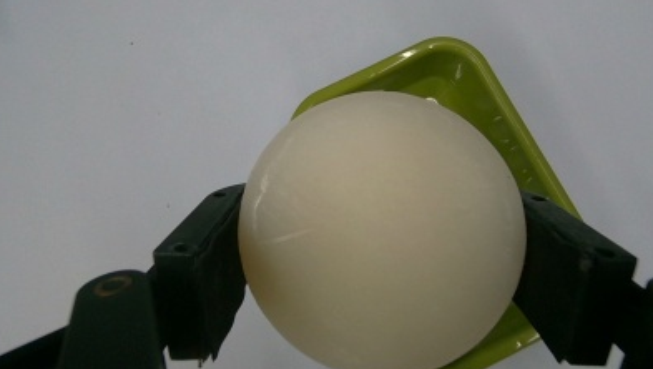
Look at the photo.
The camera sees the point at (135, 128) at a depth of 198mm.
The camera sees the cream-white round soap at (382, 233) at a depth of 69mm.
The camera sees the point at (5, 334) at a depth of 187mm.
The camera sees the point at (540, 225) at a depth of 74mm.
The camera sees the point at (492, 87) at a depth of 150mm.
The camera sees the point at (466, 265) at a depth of 70mm.
